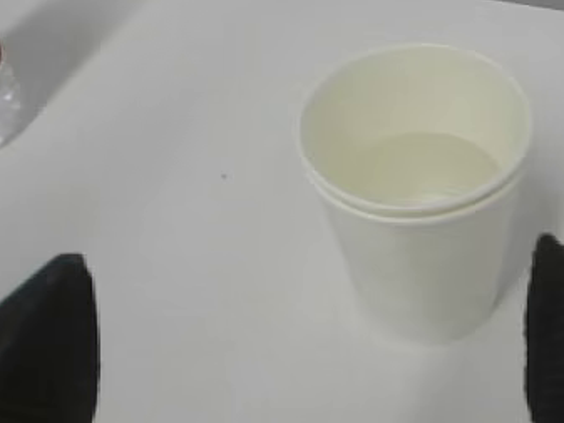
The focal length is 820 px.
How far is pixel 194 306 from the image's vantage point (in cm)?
32.6

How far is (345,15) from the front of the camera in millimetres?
438

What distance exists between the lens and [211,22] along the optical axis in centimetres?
46.2

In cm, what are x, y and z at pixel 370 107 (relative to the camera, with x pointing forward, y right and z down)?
(28.4, 3.1, -3.6)

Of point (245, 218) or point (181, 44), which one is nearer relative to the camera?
point (245, 218)

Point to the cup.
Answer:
(424, 209)

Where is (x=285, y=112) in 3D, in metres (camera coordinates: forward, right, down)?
(0.394, 0.002, -0.048)

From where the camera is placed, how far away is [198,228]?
1.163ft

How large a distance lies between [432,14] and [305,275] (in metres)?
0.176

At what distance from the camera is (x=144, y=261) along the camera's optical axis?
348 mm

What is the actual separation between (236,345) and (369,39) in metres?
0.187

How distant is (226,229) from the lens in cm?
35.0

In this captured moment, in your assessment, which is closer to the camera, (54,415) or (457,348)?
(54,415)

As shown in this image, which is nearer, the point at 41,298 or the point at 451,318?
the point at 41,298

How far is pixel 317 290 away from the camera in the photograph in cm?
31.9

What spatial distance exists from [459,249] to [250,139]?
161 millimetres

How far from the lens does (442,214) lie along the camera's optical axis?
234mm

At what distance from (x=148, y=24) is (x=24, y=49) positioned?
74 millimetres
